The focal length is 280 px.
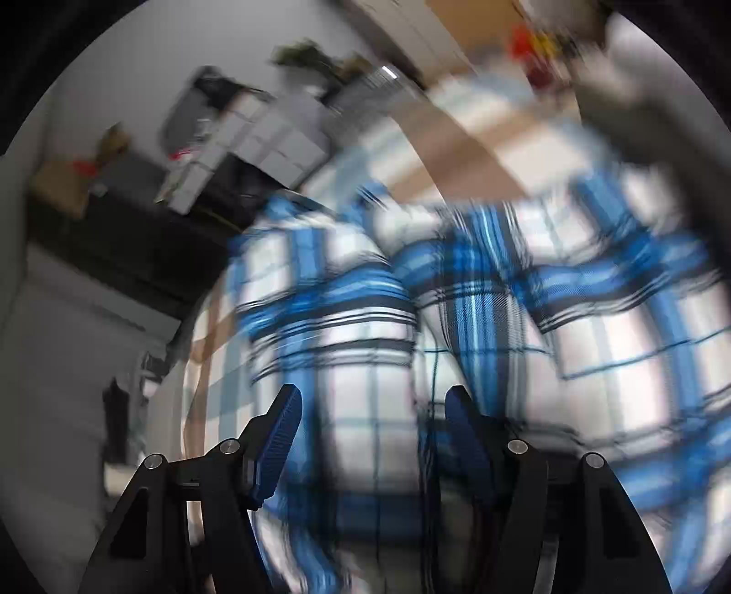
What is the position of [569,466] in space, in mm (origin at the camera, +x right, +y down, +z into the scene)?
(61, 47, 62)

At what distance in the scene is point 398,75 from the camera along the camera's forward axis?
837 mm

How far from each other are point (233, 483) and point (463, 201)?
9.23 inches

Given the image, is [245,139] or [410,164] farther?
[245,139]

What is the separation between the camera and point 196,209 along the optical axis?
1.49 m

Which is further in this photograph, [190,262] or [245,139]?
[190,262]

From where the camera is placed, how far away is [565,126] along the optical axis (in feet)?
0.54

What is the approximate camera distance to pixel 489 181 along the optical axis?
0.20 m

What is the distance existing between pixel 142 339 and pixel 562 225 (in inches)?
127.49

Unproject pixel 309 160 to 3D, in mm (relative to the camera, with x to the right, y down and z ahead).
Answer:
(-347, -846, 1358)

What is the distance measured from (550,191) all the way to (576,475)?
7.25 inches

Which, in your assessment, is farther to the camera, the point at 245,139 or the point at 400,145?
the point at 245,139

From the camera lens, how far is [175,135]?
3.904 ft

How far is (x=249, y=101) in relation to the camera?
102.3 cm

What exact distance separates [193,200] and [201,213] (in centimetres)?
20.3

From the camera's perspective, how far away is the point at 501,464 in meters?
0.07

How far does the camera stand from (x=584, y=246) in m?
0.13
